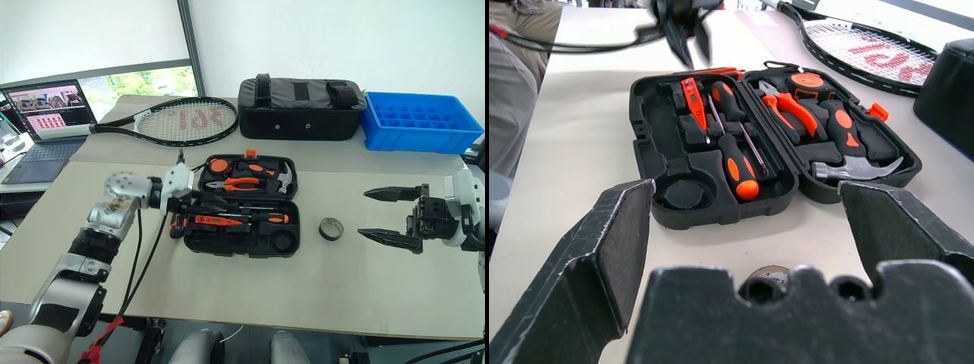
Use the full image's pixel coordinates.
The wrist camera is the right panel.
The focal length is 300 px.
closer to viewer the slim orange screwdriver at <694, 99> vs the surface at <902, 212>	surface at <902, 212>
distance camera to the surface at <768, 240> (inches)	10.2
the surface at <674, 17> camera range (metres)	0.347
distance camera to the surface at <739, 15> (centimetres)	75.8
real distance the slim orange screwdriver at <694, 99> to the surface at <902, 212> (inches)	12.9
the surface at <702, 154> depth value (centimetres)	30.0
